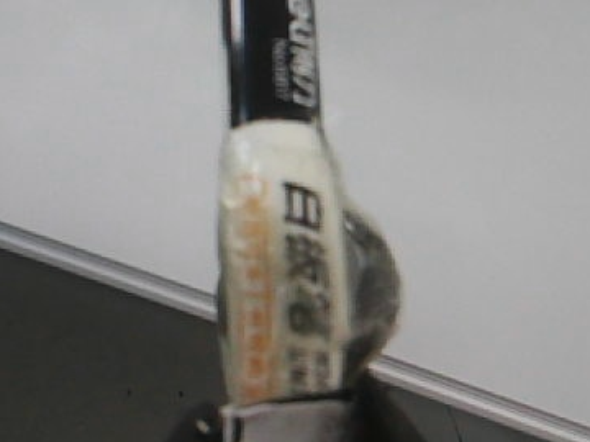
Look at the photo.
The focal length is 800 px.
Point to the board, then give the depth in centimeters. Not visible? Then just say "missing". (548, 115), 32.0 centimetres
Is there a white-and-black marker pen in view? yep
